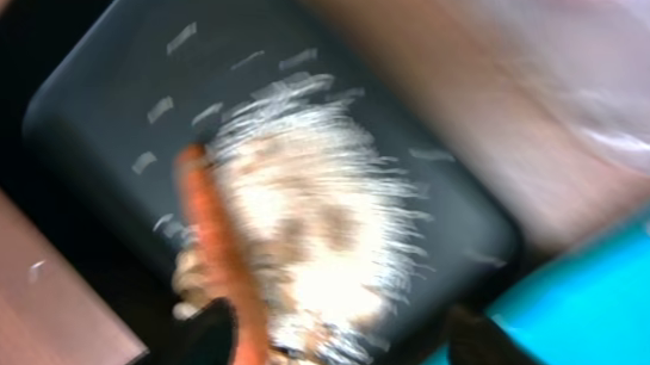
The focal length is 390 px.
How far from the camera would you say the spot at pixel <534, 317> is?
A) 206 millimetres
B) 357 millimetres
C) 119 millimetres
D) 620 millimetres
A)
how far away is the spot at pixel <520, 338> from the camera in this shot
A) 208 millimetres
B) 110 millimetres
A)
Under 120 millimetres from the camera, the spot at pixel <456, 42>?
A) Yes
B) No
B)
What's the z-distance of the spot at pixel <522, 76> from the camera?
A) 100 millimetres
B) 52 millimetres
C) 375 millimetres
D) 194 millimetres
D)
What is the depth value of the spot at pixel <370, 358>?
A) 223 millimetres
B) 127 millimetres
A)
